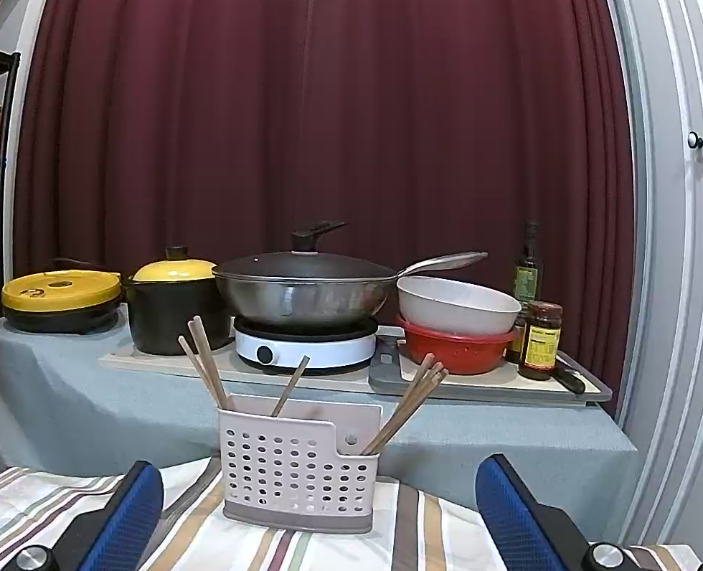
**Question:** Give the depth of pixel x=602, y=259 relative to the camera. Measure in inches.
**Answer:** 34.3 inches

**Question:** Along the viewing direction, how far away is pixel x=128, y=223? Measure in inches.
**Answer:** 45.5 inches

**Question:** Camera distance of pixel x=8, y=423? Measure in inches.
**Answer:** 26.6 inches

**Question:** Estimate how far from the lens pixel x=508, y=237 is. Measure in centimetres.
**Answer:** 108.5 centimetres

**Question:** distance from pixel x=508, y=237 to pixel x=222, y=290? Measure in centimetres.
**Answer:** 73.4 centimetres

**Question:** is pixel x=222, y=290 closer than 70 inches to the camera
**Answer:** Yes

